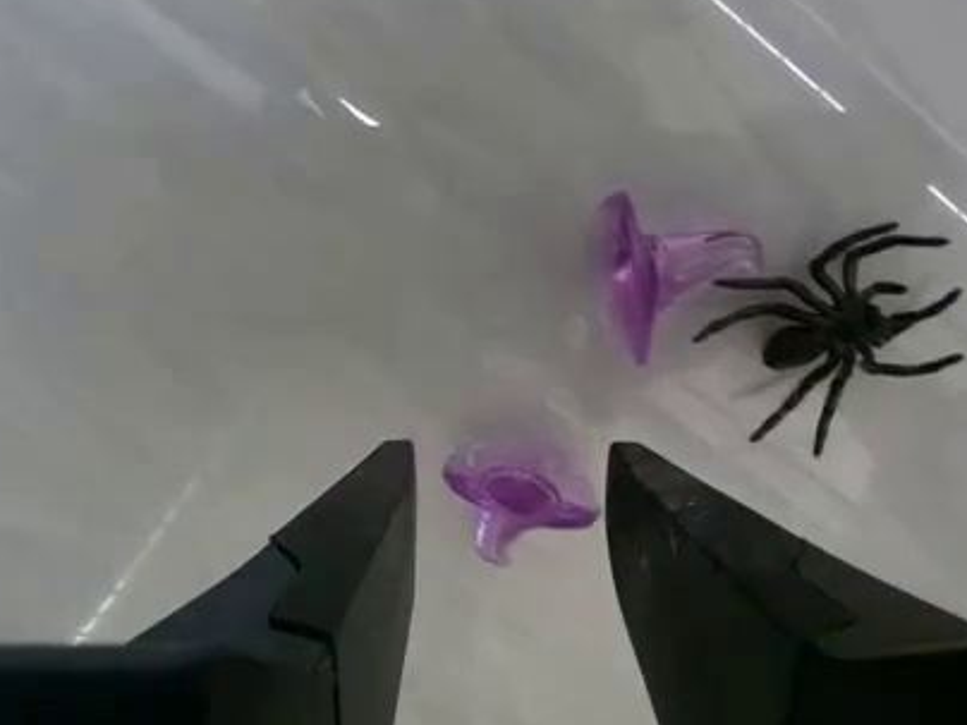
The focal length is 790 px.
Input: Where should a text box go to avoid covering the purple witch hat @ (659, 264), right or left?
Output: Left
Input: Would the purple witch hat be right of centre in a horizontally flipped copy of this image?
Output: No
